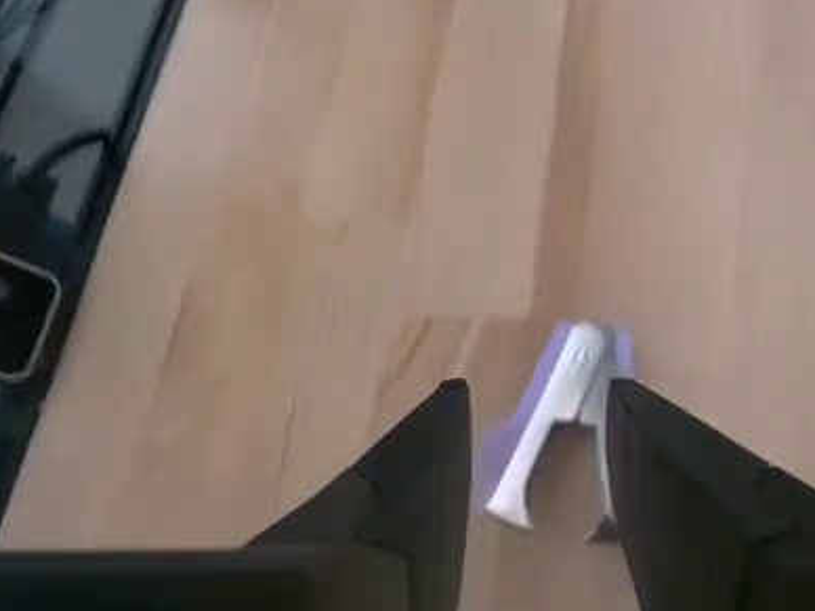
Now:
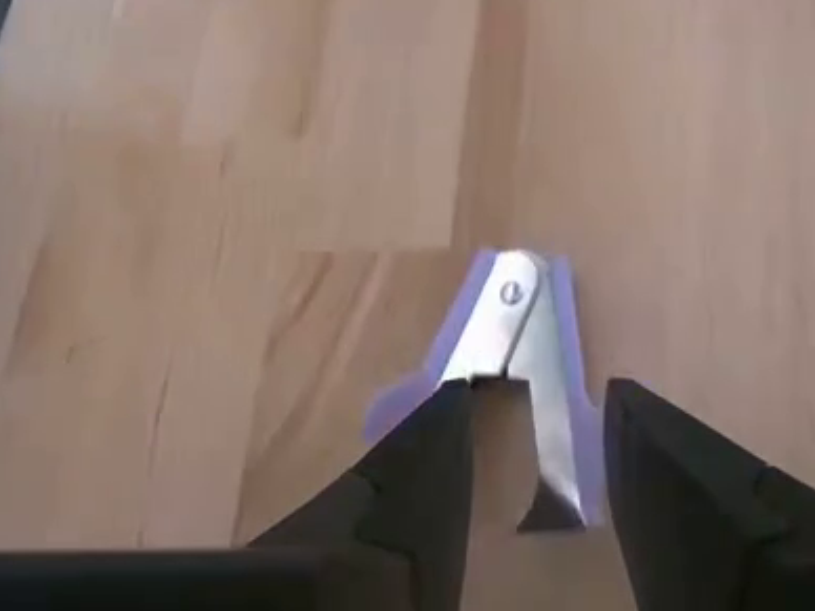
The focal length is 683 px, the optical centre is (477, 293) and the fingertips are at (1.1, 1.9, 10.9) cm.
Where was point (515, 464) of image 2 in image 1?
[584, 489]
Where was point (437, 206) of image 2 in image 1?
[520, 283]
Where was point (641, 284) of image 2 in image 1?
[688, 352]
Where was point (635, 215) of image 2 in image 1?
[683, 297]
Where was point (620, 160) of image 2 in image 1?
[671, 252]
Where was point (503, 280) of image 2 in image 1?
[576, 347]
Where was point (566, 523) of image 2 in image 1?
[615, 533]
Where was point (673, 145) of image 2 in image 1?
[713, 242]
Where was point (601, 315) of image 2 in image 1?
[657, 377]
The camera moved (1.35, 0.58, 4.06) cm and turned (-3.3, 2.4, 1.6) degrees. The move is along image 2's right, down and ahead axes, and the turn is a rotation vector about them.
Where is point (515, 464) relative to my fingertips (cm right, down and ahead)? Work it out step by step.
Same point in image 1: (584, 489)
Lens distortion: small
Corrected for the turn = (584, 489) rotated by (3.3, -2.4, -1.6) degrees = (558, 443)
Disparity in x = 558 - 515 = 43 px
Pixels from centre = 558 - 477 = 81 px
Depth = (focal length · move right - pixels from centre · move ahead) / disparity = (683 · 1.35 - 81 · 4.06) / 43 = (922.05 - 328.86) / 43 = 593.19 / 43 = 13.8 cm
Right of the camera = (x - centre x) · depth / focal length = (515 - 477) · 13.8 / 683 = 0.8 cm
Down from the camera = (y - centre y) · depth / focal length = (464 - 293) · 13.8 / 683 = 3.5 cm
From the fingertips = (right, down, depth) - fingertips = (0.8, 3.5, 13.8) - (1.1, 1.9, 10.9) = (-0.3, 1.6, 2.9) cm
Is that point where the fingertips would close? no
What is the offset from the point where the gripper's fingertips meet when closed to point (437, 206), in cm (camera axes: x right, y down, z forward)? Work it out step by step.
Same point in image 1: (520, 283)
Lens distortion: small
Corrected for the turn = (520, 283) rotated by (3.3, -2.4, -1.6) degrees = (491, 243)
Disparity in x = 491 - 437 = 54 px
Pixels from centre = 491 - 477 = 14 px
Depth = (focal length · move right - pixels from centre · move ahead) / disparity = (683 · 1.35 - 14 · 4.06) / 54 = (922.05 - 56.84) / 54 = 865.21 / 54 = 16.0 cm
Right of the camera = (x - centre x) · depth / focal length = (437 - 477) · 16.0 / 683 = -0.9 cm
Down from the camera = (y - centre y) · depth / focal length = (206 - 293) · 16.0 / 683 = -2.0 cm
From the fingertips = (right, down, depth) - fingertips = (-0.9, -2.0, 16.0) - (1.1, 1.9, 10.9) = (-2.0, -3.9, 5.1) cm
Is that point where the fingertips would close? no
